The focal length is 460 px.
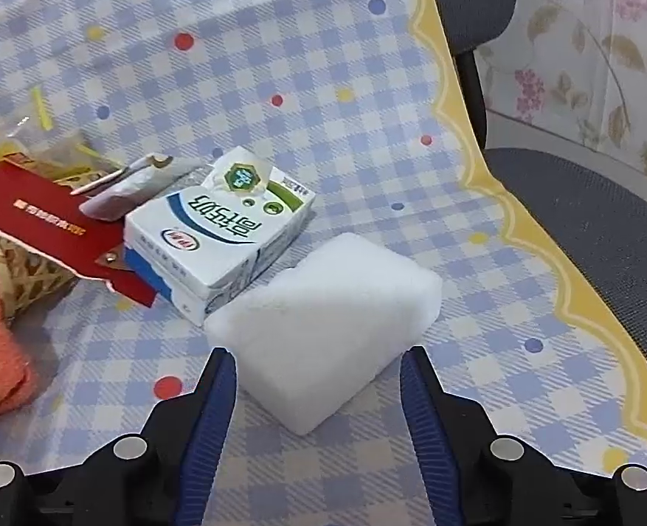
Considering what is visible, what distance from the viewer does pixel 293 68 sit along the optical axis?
1.125 feet

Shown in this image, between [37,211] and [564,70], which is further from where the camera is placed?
[564,70]

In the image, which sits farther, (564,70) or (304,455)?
(564,70)

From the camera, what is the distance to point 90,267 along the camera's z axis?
0.242m

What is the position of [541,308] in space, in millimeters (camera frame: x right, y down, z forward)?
(118, 25, 226)

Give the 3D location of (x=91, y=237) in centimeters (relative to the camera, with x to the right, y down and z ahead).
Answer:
(-14.5, -1.5, 25.8)

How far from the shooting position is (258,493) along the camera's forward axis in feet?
0.546

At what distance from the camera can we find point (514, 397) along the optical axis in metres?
0.188

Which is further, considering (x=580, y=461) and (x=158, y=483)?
(x=580, y=461)

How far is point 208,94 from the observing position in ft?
1.125

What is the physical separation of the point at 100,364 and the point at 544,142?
53.5 centimetres

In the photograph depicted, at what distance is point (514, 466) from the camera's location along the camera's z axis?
0.071m

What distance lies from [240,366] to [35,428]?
0.119m

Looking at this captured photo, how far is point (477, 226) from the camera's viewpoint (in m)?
0.292

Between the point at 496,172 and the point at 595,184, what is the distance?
8.3 cm

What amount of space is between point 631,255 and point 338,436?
0.685 ft

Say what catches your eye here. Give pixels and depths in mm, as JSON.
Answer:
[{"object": "crushed milk carton", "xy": [222, 232], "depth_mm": 248}, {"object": "torn red paper packet", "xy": [45, 217], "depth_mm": 247}, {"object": "white foam block", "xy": [333, 328], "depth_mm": 206}]

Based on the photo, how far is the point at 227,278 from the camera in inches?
9.12
